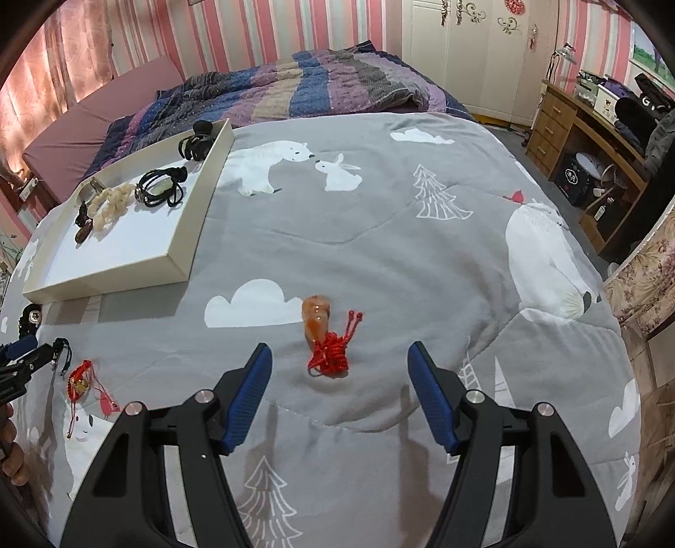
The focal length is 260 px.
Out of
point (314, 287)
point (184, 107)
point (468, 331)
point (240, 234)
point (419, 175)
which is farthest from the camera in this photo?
point (184, 107)

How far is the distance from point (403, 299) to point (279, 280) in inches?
3.33

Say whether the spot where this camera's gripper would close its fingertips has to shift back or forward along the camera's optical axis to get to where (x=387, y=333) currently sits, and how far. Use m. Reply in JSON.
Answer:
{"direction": "forward", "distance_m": 0.022}

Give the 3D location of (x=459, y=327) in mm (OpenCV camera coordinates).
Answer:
(76, 32, 149)

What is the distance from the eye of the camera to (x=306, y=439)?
0.395 ft

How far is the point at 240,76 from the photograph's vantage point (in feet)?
3.915

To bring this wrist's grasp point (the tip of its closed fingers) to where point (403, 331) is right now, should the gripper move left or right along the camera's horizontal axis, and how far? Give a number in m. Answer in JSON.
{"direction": "right", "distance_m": 0.038}

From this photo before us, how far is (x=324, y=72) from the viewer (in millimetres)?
1179

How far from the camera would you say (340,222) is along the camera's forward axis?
200 millimetres

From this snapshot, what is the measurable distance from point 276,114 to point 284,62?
1.342 meters

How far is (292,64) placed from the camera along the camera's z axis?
4.636 feet

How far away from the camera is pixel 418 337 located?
0.148 m

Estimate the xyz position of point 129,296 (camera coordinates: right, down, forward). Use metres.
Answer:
(-0.185, 0.017, 0.175)

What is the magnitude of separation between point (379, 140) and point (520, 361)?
26.1 centimetres

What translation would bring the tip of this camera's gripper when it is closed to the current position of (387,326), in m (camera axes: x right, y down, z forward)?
(0.028, -0.006, 0.025)

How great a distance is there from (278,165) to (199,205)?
0.094 m

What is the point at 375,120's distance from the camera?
11.91 inches

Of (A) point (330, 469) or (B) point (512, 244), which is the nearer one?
(A) point (330, 469)

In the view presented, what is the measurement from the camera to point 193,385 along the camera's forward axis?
0.451 ft

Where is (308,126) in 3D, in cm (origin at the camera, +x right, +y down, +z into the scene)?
(-4.0, -20.2, 30.5)

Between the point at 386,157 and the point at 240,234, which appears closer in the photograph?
the point at 240,234

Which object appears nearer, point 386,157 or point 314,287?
point 314,287

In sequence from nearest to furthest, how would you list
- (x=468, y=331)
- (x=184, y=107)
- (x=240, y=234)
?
(x=468, y=331), (x=240, y=234), (x=184, y=107)

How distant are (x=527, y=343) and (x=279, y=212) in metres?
0.217

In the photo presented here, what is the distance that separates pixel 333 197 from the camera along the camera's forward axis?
0.215 meters

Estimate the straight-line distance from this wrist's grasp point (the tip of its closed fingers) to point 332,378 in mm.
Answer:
22
